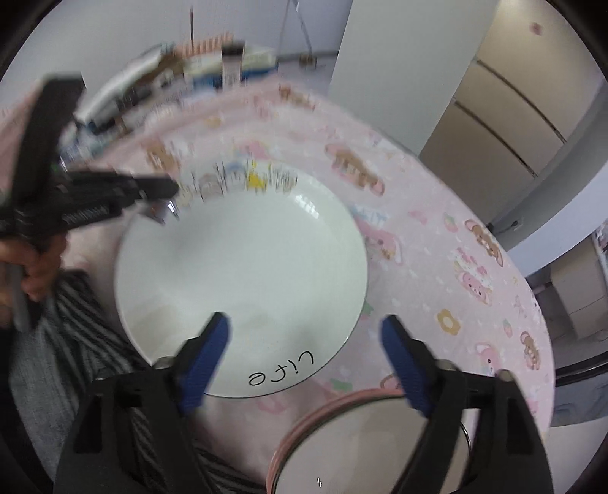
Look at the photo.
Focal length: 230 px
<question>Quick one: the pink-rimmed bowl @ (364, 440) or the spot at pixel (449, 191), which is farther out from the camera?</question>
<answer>the spot at pixel (449, 191)</answer>
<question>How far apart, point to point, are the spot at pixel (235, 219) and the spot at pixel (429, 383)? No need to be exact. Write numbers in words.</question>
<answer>twenty centimetres</answer>
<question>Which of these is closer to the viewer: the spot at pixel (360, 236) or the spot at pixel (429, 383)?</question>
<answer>the spot at pixel (429, 383)</answer>
